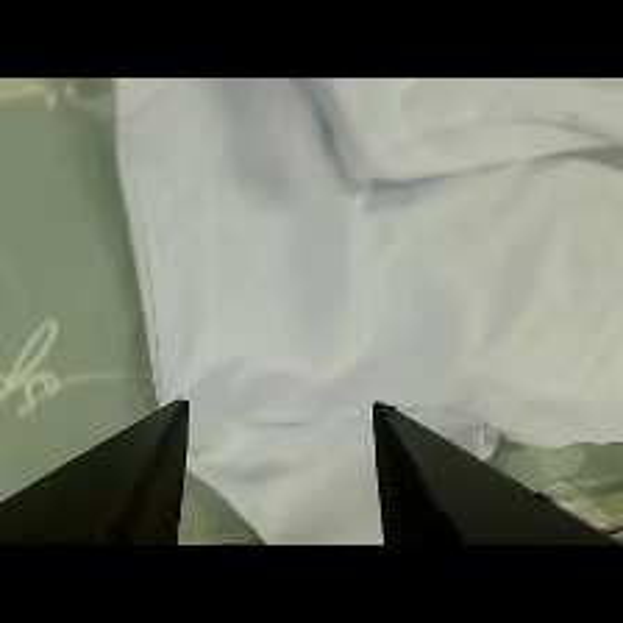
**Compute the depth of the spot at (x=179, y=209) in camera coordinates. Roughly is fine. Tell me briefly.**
Close to 249 millimetres.

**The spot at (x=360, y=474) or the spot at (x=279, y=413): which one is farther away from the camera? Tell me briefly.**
The spot at (x=360, y=474) is further away.

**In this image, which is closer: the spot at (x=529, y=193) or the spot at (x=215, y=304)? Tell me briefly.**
The spot at (x=215, y=304).

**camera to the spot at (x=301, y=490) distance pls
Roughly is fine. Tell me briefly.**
That's 361 millimetres.

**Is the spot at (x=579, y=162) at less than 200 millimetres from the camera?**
No.

